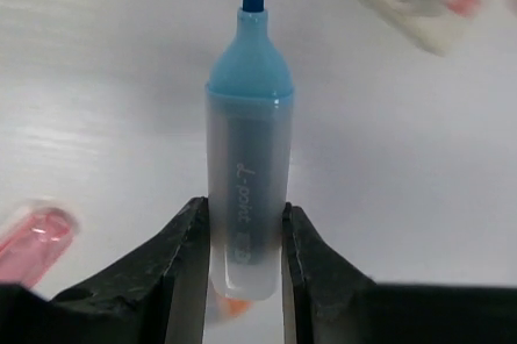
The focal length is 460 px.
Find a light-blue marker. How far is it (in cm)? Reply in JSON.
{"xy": [250, 85], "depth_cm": 11.2}
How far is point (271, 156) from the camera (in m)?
0.12
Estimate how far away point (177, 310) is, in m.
0.09
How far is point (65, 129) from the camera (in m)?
0.19
